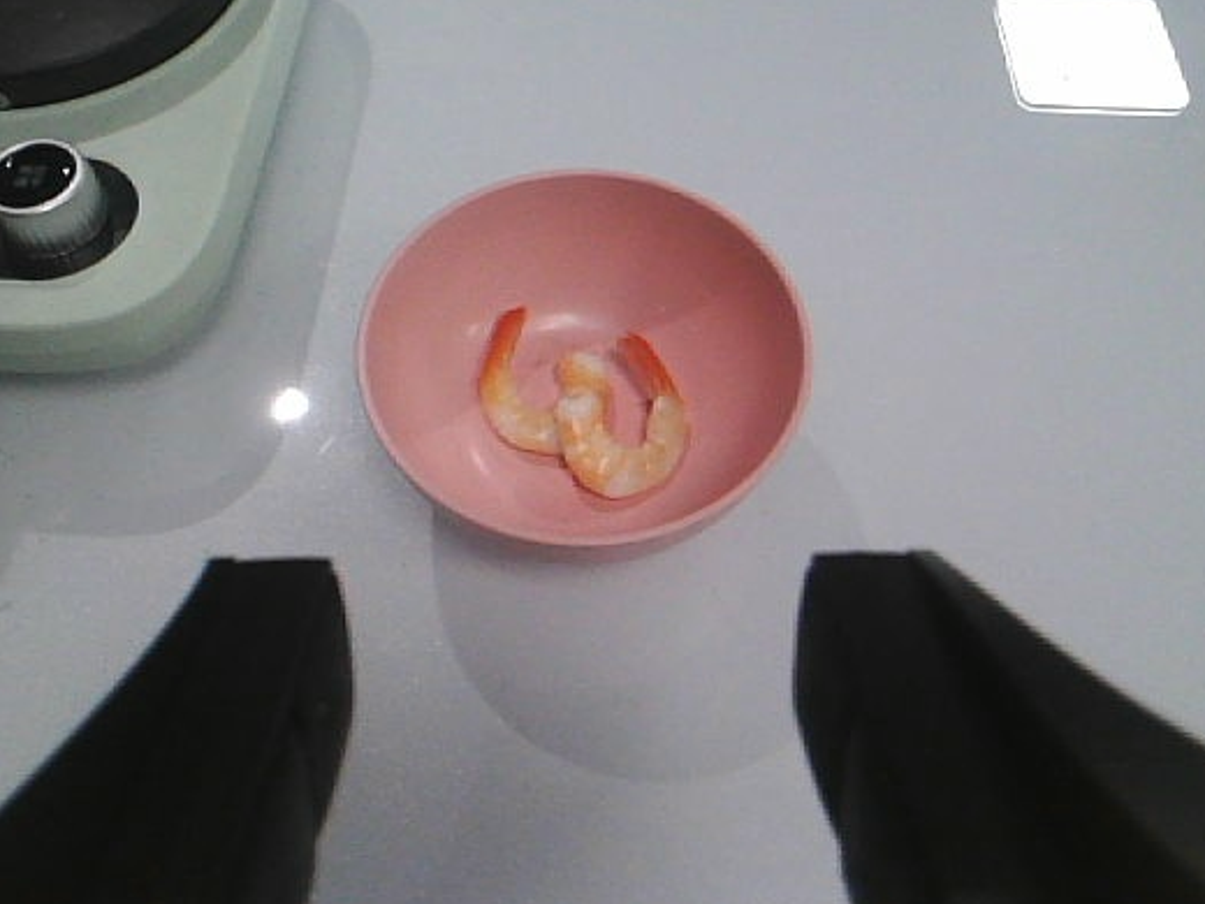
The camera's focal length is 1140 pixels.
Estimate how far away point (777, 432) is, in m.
0.323
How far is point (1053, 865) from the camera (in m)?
0.076
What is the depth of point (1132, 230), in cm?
43.8
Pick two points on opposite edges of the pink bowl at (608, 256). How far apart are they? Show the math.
Actual size ≈ 13.2 cm
Opposite edges: (358, 359), (809, 359)
Apparent size = 809 − 358 = 451 px
